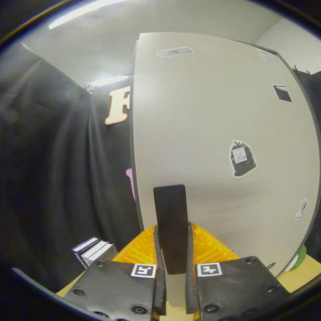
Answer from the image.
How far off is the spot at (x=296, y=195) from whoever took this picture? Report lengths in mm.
168
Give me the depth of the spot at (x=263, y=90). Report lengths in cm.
17.9
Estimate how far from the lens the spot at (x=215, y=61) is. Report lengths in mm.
187
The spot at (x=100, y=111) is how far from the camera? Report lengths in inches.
37.3
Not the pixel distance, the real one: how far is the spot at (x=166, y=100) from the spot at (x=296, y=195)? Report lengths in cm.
28.5
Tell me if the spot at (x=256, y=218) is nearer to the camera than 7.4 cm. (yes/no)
no
